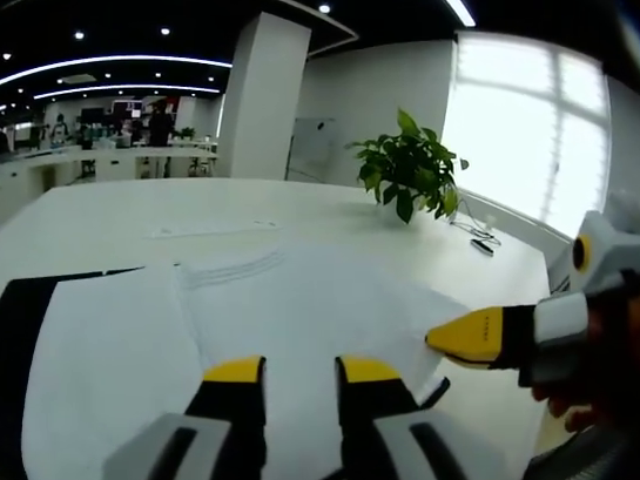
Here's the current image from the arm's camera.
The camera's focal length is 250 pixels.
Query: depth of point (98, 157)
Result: 1.367 metres.
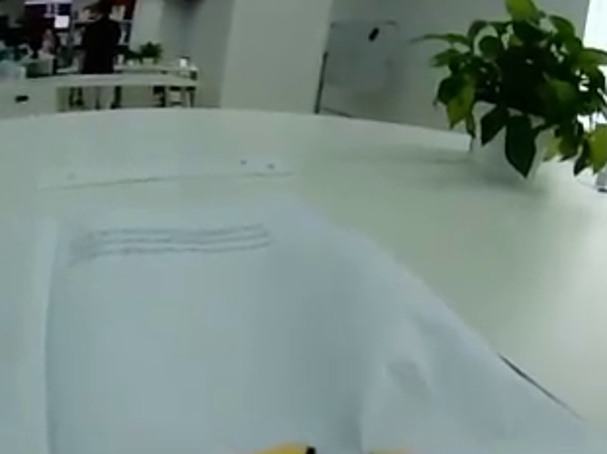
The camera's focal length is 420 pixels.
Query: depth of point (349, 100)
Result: 3.508 metres.
